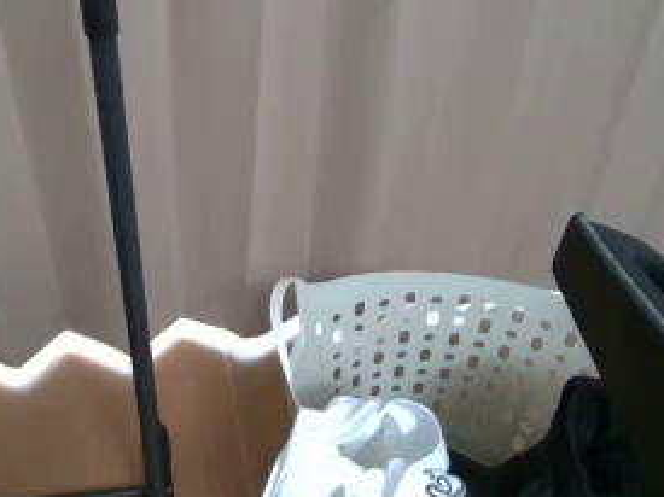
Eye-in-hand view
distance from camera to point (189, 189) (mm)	1150
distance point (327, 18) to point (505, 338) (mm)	490
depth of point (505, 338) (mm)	1102
